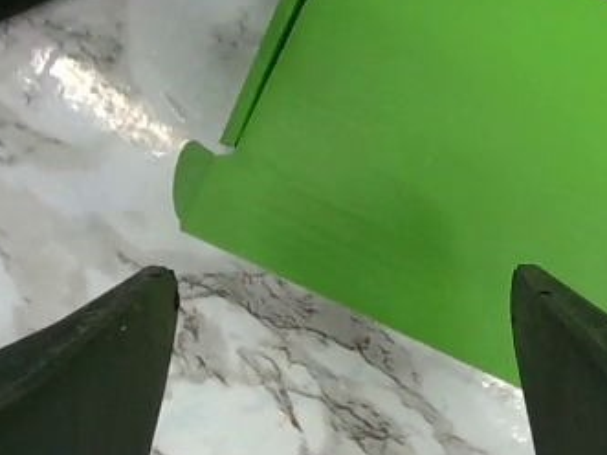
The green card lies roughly 0.063m from the fingertips.
